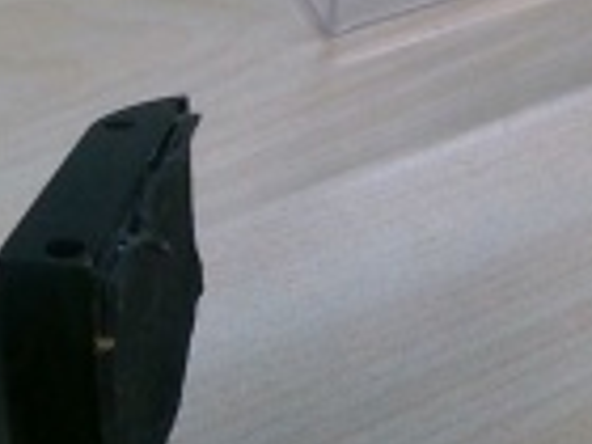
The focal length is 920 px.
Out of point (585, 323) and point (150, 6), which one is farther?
point (150, 6)

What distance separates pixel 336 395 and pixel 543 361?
0.122 feet

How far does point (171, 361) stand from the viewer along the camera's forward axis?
0.298 ft

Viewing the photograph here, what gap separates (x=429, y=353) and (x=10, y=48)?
10.6 centimetres

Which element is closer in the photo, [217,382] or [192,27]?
[217,382]

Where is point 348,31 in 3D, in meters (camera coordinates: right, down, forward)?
(0.012, -0.042, 0.199)

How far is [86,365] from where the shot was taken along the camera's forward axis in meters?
0.074

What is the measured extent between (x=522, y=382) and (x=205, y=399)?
5.4cm

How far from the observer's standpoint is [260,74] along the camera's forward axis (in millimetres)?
192

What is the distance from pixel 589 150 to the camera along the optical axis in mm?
186

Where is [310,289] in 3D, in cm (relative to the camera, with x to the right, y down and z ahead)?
(0.3, 1.2, 16.7)

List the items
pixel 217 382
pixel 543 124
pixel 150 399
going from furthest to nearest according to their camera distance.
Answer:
pixel 543 124 → pixel 217 382 → pixel 150 399

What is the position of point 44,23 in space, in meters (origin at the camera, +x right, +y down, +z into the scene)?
(-0.054, -0.043, 0.196)

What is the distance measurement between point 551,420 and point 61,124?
10.7cm

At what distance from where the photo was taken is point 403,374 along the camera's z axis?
6.30 inches

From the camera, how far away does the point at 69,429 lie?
0.250ft

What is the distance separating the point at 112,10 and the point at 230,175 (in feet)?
0.165

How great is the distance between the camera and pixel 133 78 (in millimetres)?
190

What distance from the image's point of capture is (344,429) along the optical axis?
0.508 feet

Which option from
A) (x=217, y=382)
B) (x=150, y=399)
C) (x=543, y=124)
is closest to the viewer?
(x=150, y=399)

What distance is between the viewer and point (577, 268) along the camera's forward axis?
172 millimetres

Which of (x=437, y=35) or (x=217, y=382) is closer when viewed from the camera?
(x=217, y=382)

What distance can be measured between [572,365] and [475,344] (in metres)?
0.017
